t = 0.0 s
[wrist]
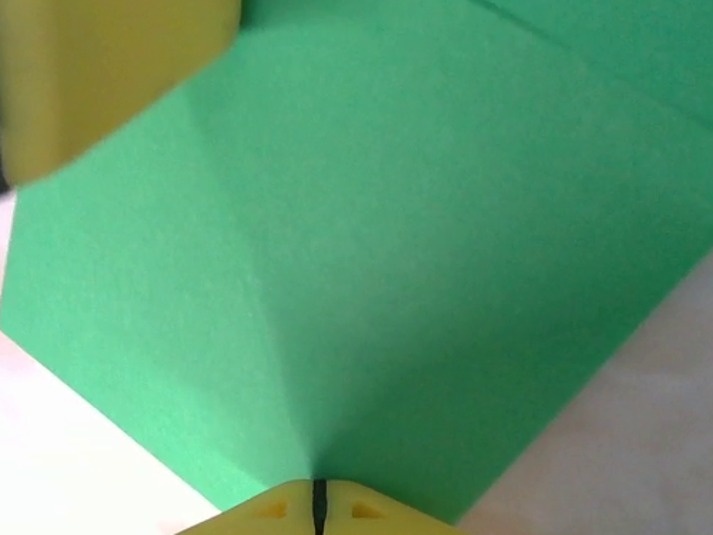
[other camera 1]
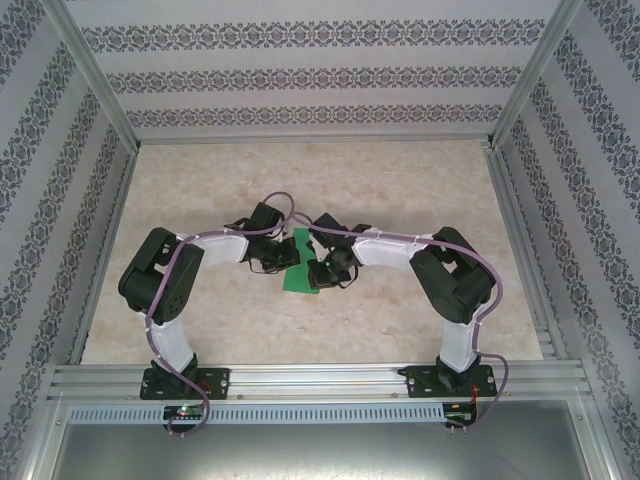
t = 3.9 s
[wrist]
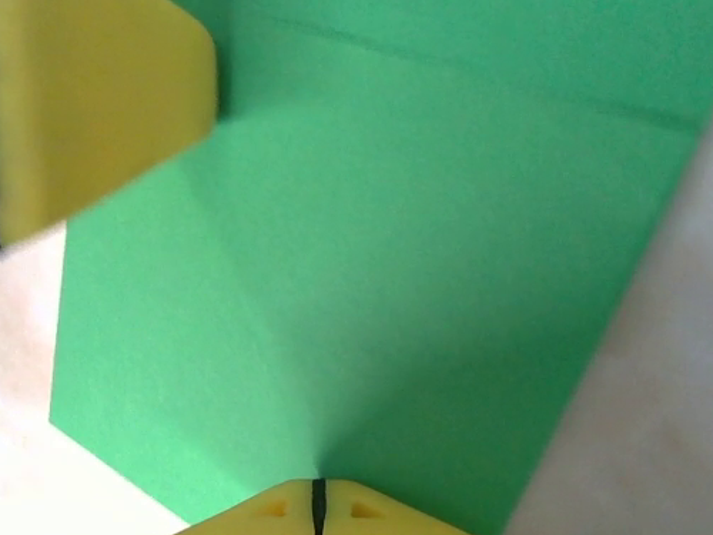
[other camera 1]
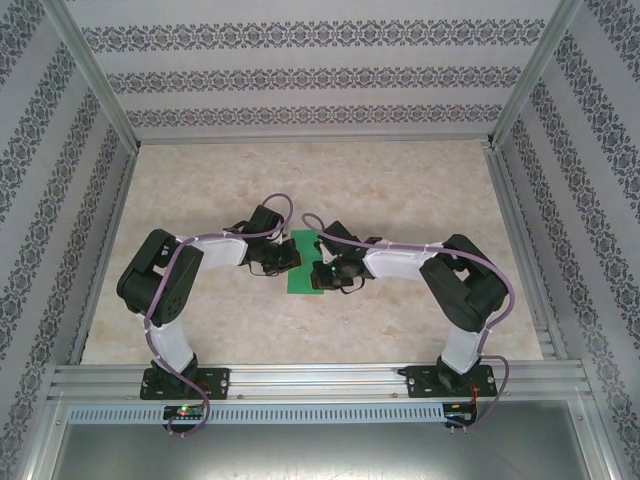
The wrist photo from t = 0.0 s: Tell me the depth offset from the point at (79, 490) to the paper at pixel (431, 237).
-46 millimetres

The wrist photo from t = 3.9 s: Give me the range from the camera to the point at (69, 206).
60 millimetres

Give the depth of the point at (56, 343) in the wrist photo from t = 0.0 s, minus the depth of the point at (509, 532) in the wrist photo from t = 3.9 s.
27 millimetres

